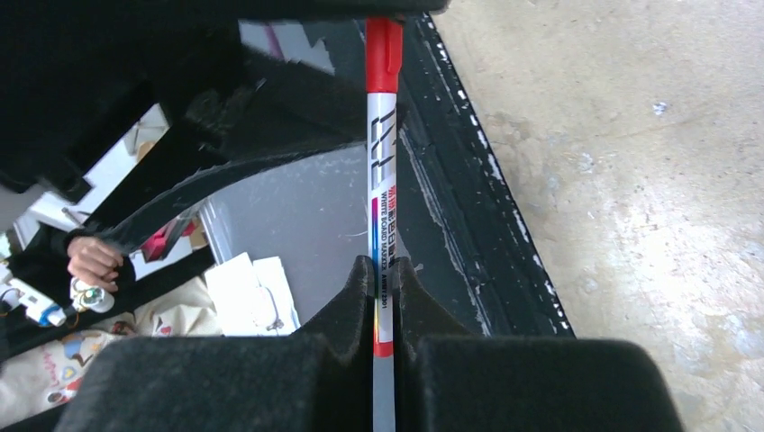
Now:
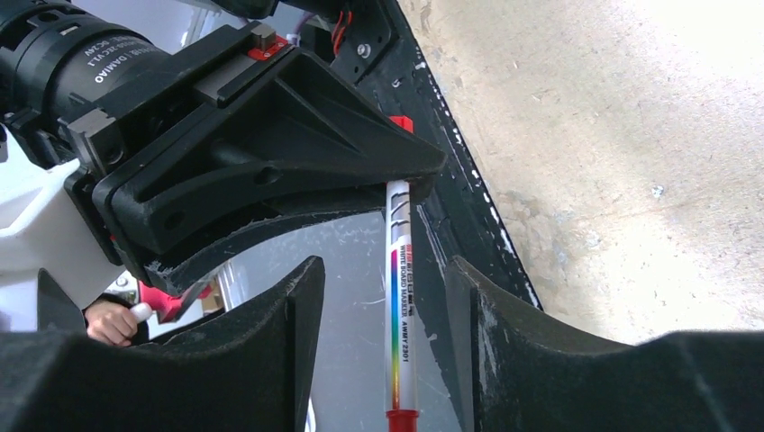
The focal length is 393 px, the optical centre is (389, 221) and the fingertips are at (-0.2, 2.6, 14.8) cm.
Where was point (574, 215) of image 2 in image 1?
[567, 137]
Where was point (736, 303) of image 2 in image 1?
[730, 225]
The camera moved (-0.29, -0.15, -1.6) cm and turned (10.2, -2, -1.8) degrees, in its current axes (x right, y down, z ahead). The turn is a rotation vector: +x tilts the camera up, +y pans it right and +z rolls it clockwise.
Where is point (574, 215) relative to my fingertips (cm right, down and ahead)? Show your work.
Same point in image 1: (567, 137)
Lens distortion: small
Corrected for the turn = (567, 137) rotated by (-10.2, 2, 1.8) degrees = (581, 213)
Disparity in x = 581 - 574 = 7 px, too small to triangulate
Estimated depth ≈ 25.2 cm
Right of the camera = (x - centre x) × depth / focal length = (574 - 389) × 25.2 / 393 = 11.9 cm
Down from the camera = (y - centre y) × depth / focal length = (215 - 221) × 25.2 / 393 = -0.4 cm
From the fingertips = (right, down, depth) - fingertips = (11.9, -0.4, 25.2) - (-0.2, 2.6, 14.8) = (12.1, -3.0, 10.4) cm
Between the fingers? no
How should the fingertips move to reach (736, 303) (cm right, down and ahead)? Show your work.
Same point in image 1: (730, 225)
Lens distortion: small
Corrected for the turn = (730, 225) rotated by (-10.2, 2, 1.8) degrees = (761, 309)
Disparity in x = 761 - 736 = 25 px
Pixels from centre = 761 - 389 = 372 px
Depth = (focal length × move right - pixels from centre × move ahead) / disparity = (393 × (-0.29) - 372 × (-1.6)) / 25 = (-113.97 - (-595.2)) / 25 = 481.23 / 25 = 19.2 cm
Right of the camera ≈ 17.2 cm
Down from the camera ≈ 4.1 cm
From the fingertips = (right, down, depth) - fingertips = (17.2, 4.1, 19.2) - (-0.2, 2.6, 14.8) = (17.4, 1.5, 4.4) cm
Between the fingers? no
